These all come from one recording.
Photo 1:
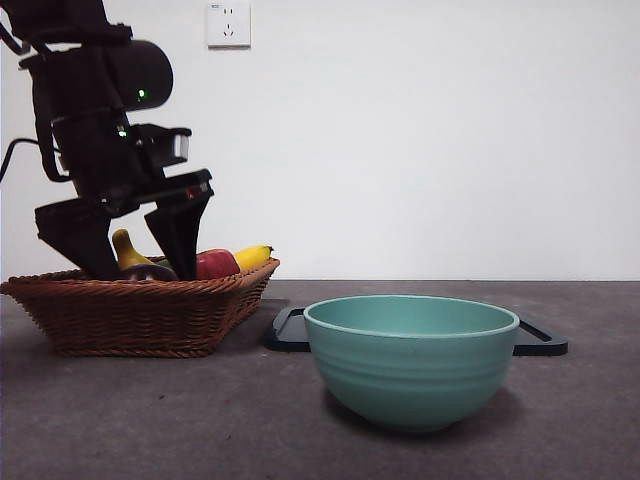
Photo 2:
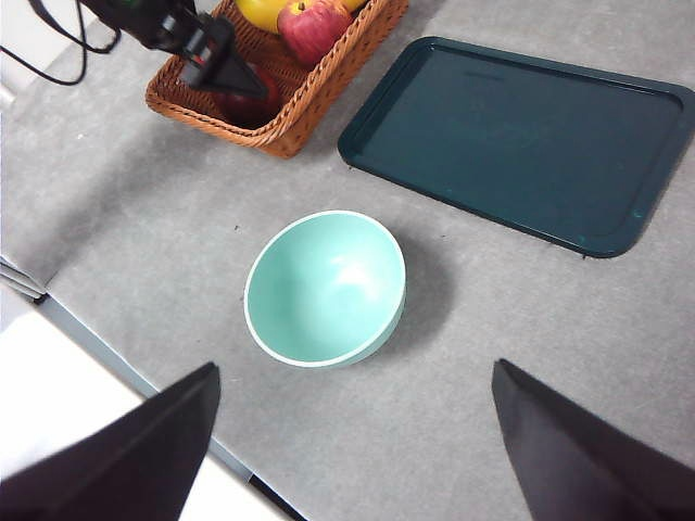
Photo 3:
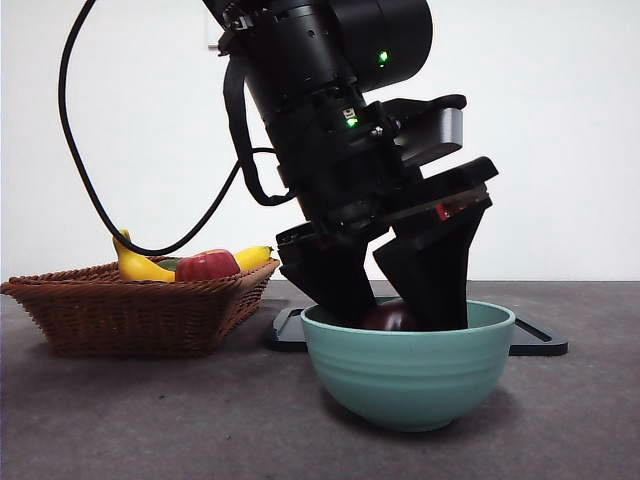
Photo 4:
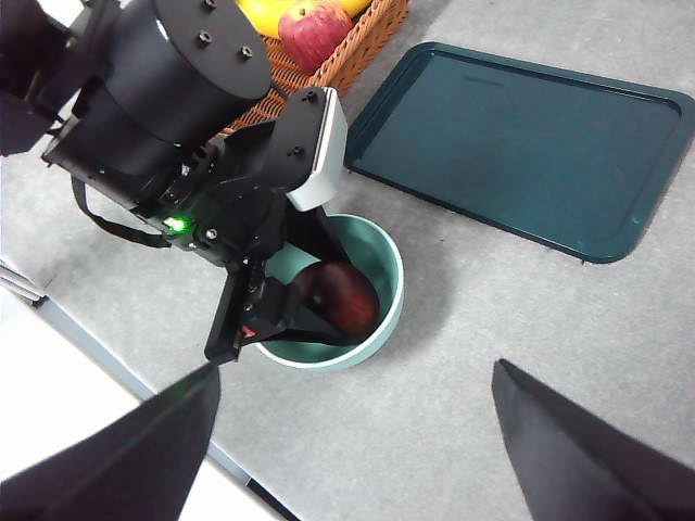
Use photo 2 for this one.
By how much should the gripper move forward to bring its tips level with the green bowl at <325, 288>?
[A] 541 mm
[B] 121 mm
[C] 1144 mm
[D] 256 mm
[D] 256 mm

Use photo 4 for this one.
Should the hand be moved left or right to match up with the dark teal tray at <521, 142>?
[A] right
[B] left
[A] right

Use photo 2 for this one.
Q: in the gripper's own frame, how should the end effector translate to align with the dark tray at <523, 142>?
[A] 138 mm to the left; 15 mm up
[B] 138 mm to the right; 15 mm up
[B] 138 mm to the right; 15 mm up

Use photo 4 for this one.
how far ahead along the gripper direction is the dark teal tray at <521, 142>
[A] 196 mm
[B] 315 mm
[B] 315 mm

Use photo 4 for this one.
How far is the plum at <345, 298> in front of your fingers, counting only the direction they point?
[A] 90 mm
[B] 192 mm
[B] 192 mm

